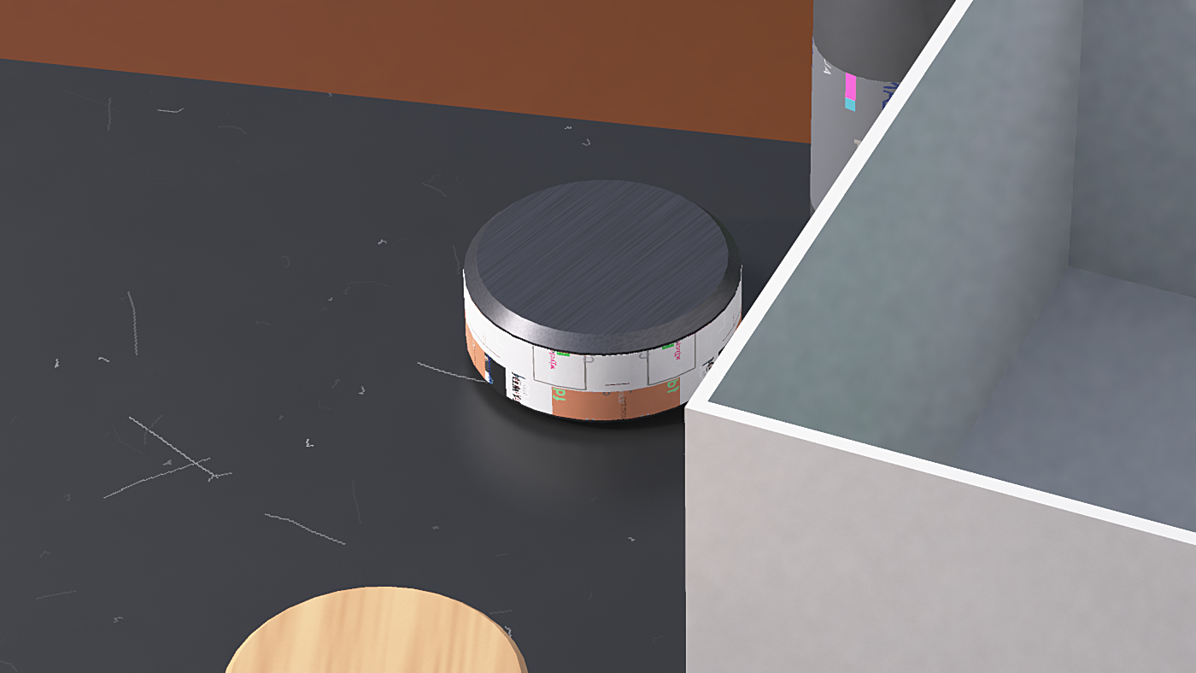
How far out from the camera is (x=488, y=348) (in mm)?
1465

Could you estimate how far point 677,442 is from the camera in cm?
145.8

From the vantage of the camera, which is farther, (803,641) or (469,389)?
(469,389)

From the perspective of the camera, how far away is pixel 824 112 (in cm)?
149.2

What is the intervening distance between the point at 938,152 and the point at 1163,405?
15.7cm

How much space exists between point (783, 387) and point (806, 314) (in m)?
0.020

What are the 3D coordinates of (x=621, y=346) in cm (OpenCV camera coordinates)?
(0.7, 0.3, 144.3)

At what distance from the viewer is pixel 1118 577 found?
46.39 inches

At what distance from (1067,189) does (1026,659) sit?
31.4 cm

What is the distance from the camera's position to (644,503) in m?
1.437

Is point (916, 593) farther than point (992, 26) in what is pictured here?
No

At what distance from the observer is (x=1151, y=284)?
150.8cm

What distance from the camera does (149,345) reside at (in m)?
1.499

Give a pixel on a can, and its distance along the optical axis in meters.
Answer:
(600, 301), 1.456 meters

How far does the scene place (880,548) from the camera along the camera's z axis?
1.206m

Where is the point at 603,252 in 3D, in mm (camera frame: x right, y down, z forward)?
(2, -26, 1475)

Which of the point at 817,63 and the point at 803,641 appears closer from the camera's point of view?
the point at 803,641

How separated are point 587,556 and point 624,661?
0.154ft
